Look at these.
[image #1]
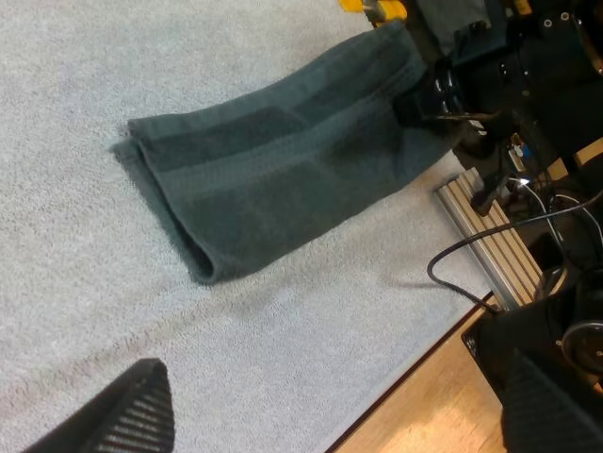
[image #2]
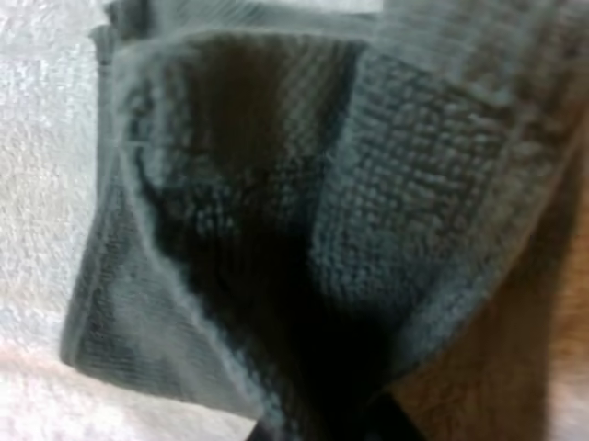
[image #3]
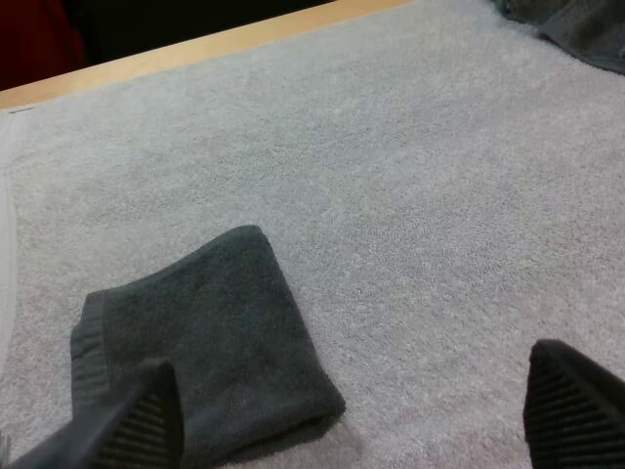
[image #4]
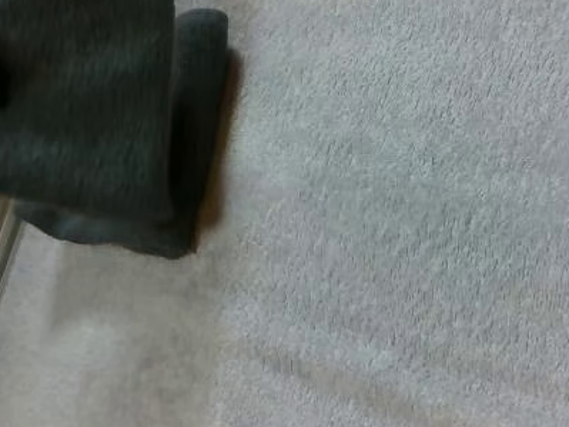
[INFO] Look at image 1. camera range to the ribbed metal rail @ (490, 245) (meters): 0.615
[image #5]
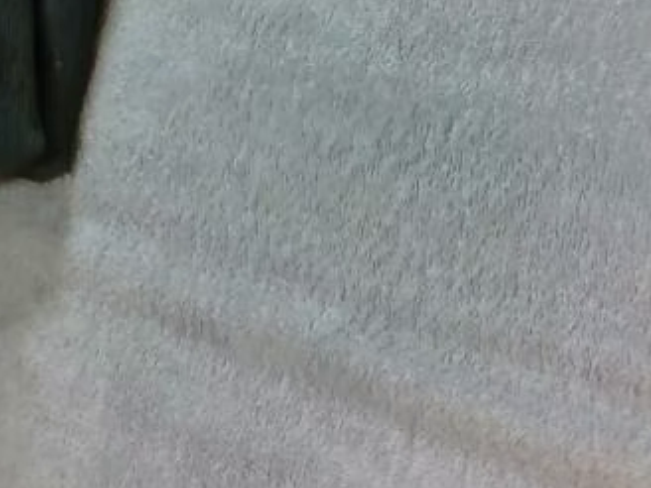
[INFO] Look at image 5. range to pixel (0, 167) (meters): 0.536
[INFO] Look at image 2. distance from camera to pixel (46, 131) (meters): 0.232
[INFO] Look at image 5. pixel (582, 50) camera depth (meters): 0.399
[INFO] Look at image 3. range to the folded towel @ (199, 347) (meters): 0.353
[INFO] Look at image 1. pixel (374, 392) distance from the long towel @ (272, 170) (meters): 0.208
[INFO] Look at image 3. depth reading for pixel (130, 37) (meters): 1.219
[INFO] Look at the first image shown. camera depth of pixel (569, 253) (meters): 1.187
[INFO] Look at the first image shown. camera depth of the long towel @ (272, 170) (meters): 0.503
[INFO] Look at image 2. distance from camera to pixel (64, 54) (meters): 0.225
